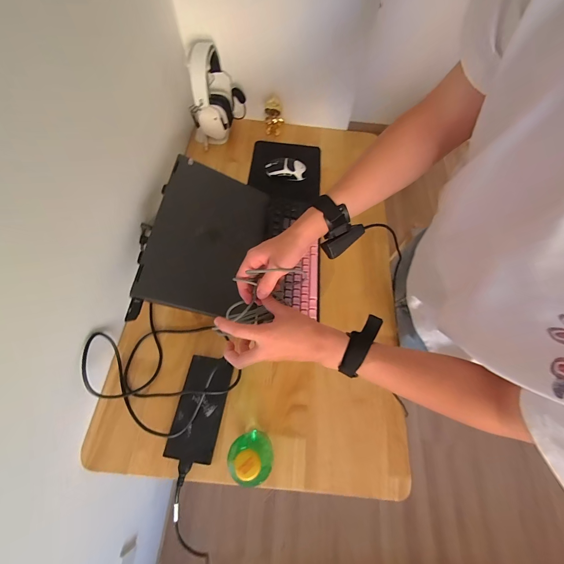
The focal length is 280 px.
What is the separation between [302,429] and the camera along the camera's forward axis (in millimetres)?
552

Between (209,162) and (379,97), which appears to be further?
(379,97)

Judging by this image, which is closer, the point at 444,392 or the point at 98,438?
the point at 444,392

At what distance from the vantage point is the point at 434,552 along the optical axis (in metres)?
1.187

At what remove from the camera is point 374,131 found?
0.965 m

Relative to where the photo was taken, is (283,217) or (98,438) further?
(283,217)

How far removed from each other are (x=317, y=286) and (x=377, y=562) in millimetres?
1298

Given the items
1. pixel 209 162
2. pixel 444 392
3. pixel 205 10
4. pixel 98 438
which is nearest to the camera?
pixel 444 392

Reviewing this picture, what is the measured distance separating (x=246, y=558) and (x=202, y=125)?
1663 millimetres

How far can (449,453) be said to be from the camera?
4.634 feet

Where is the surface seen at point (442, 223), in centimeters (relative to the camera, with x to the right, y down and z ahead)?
(21.7, -7.9, 38.5)

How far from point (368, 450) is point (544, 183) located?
518 mm

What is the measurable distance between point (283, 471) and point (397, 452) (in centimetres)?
22.3

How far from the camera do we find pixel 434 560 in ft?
3.836

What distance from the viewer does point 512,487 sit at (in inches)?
53.34

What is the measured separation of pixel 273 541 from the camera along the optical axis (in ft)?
4.073

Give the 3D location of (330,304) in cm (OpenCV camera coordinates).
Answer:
(11.6, 5.4, 68.8)

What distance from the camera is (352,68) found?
88.7 cm

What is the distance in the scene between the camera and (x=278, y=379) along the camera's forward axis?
0.602m

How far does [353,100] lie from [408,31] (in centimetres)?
23.6

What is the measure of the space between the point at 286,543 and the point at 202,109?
5.524 feet

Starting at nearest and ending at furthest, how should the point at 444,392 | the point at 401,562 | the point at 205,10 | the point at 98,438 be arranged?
1. the point at 444,392
2. the point at 98,438
3. the point at 205,10
4. the point at 401,562

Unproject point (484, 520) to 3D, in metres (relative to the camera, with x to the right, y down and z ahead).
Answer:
(0.918, 1.083, 1.295)
